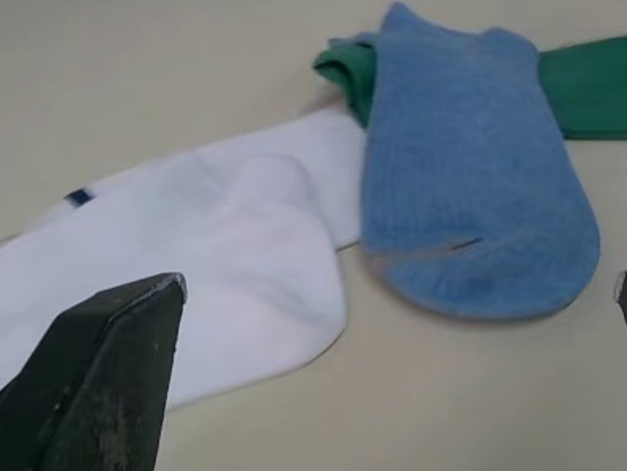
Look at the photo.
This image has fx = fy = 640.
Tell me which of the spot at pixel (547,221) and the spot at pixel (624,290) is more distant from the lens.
the spot at pixel (547,221)
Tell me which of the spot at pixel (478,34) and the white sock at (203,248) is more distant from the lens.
the spot at pixel (478,34)
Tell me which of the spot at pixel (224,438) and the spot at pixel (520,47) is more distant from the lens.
the spot at pixel (520,47)
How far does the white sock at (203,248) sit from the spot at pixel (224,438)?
They're about 0.065m apart.
